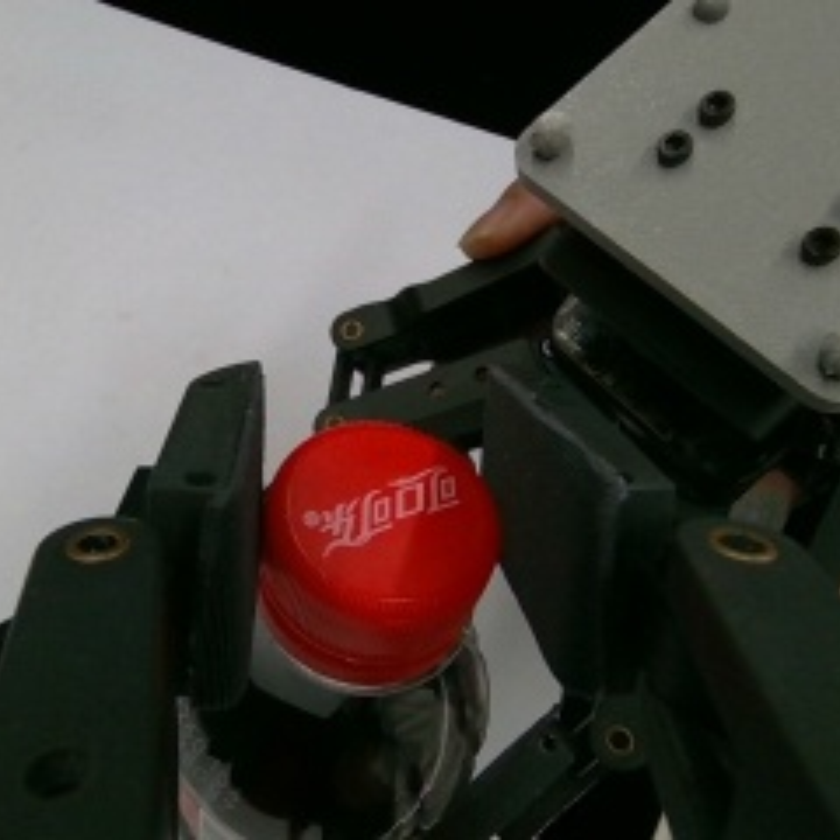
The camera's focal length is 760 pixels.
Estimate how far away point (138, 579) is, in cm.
6.9
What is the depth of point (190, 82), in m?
0.46
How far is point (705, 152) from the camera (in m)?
0.10
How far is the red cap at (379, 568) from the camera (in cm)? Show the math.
True size ~ 3.4 cm
Edge pixels: (370, 688), (390, 423)
Size in pixels = sqrt((390 - 370)**2 + (688 - 423)**2) = 266 px
Depth = focal length * true size / size in pixels = 760 * 3.4 / 266 = 9.7 cm
